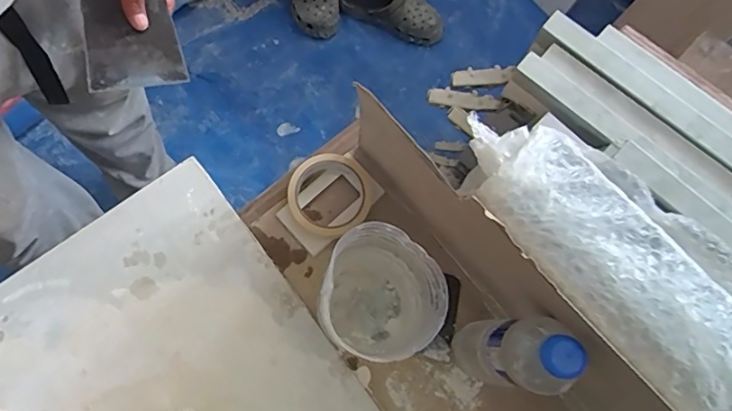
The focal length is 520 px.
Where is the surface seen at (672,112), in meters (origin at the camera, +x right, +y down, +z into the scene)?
(0.261, -0.080, 0.461)

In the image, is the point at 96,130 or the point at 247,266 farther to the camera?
the point at 96,130

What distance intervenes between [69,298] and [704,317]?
0.609m

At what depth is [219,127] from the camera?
1.198 metres

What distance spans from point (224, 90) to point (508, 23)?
28.99 inches

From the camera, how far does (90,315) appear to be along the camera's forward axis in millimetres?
572

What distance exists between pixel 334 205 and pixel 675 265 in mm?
363

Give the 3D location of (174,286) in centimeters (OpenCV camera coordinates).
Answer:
(-22.4, 9.4, 58.9)

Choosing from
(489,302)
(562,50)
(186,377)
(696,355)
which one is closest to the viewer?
(696,355)

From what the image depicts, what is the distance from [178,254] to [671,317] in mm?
486

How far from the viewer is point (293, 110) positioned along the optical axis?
122.0 cm

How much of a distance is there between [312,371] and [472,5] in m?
1.119

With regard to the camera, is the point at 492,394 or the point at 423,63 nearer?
the point at 492,394

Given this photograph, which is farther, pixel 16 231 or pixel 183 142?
pixel 183 142

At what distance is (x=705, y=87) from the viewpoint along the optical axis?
0.471 metres

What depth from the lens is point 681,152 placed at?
1.509 feet

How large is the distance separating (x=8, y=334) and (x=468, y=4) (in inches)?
49.70

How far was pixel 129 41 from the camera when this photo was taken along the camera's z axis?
1.683 feet

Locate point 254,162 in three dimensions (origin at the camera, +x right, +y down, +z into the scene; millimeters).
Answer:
(-256, -98, 1165)

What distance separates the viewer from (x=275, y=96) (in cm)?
121.4

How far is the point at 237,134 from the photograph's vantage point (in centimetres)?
119.3

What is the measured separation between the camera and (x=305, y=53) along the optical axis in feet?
4.180

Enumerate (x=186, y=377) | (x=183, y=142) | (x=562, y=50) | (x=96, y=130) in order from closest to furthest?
1. (x=562, y=50)
2. (x=186, y=377)
3. (x=96, y=130)
4. (x=183, y=142)
